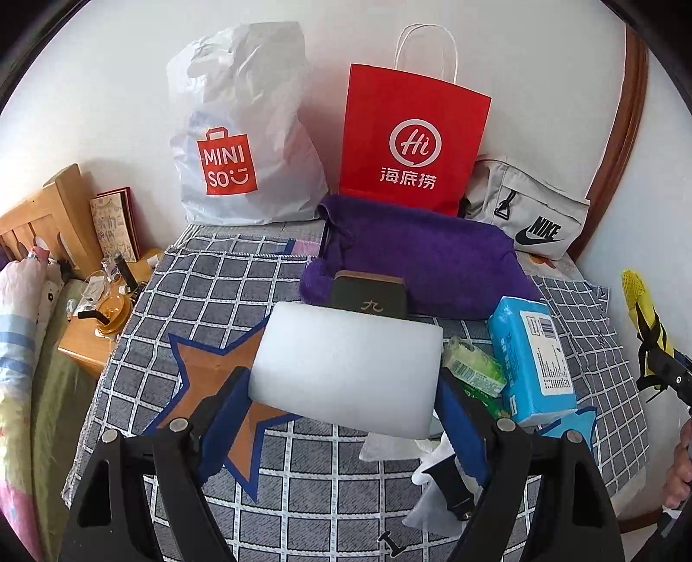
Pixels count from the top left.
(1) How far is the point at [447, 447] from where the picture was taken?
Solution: ~0.191 m
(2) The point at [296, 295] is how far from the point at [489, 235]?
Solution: ~0.378 m
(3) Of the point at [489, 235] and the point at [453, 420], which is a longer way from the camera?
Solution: the point at [489, 235]
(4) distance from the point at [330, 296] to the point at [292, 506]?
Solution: ~0.208 m
